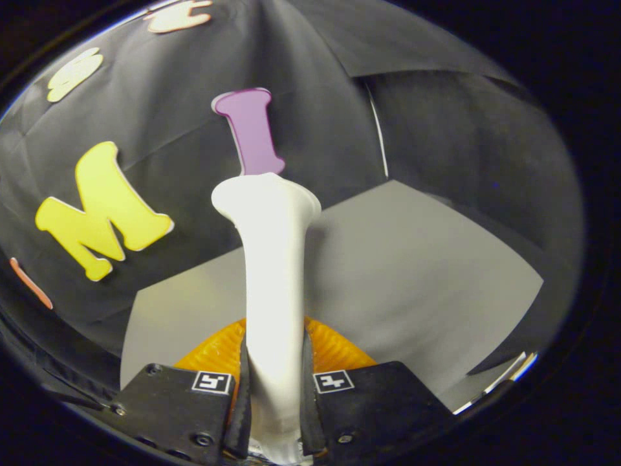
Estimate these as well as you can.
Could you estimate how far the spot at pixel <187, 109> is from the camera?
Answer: approximately 32.1 centimeters
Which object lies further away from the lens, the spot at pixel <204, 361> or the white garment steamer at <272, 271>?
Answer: the white garment steamer at <272, 271>
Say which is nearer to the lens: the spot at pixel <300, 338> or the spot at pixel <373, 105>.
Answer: the spot at pixel <300, 338>
